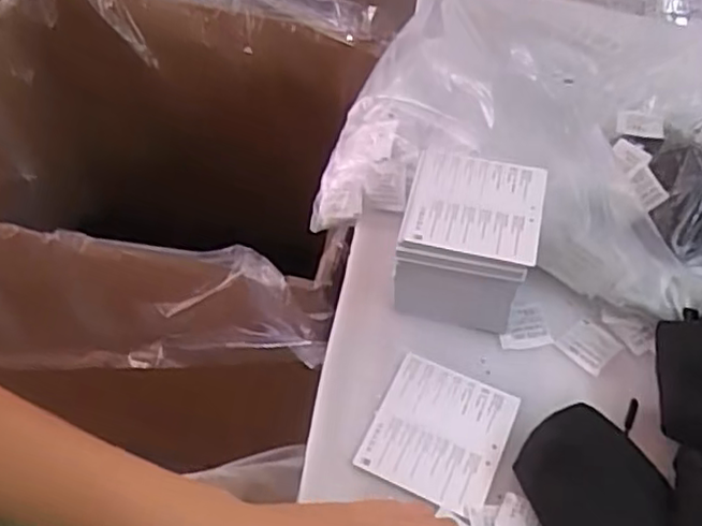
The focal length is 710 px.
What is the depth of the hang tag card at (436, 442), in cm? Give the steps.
Opposite edges: (378, 408), (500, 460)
Actual span ≈ 9.4 cm
Span in pixels = √((500 − 378)² + (460 − 408)²) = 133 px
Distance from the camera = focal length × actual span / span in pixels = 710 × 9.4 / 133 = 50.2 cm
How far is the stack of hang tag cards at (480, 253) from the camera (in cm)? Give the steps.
Opposite edges: (483, 159), (454, 324)
Actual span ≈ 12.9 cm
Span in pixels = √((483 − 454)² + (324 − 159)²) = 168 px
Distance from the camera = focal length × actual span / span in pixels = 710 × 12.9 / 168 = 54.5 cm
